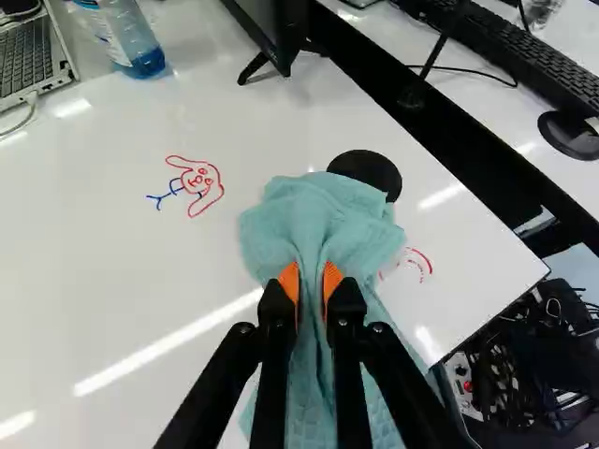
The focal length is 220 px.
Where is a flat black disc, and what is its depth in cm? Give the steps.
Pixel: (370, 169)
Edges: (338, 155), (402, 187)
Size in pixels = √((402 − 338)² + (187 − 155)²) = 72 px
Actual size ≈ 8.6 cm
Distance = focal length × actual size ÷ size in pixels = 220 × 8.6 ÷ 72 = 26.3 cm
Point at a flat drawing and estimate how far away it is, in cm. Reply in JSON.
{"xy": [199, 179], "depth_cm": 26.7}
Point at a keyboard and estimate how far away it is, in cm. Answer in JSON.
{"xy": [504, 55], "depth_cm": 32.5}
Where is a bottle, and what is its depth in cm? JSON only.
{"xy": [131, 36], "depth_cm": 30.0}
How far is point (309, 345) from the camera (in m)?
0.15
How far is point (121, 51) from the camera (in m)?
0.31
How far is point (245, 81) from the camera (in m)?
0.34
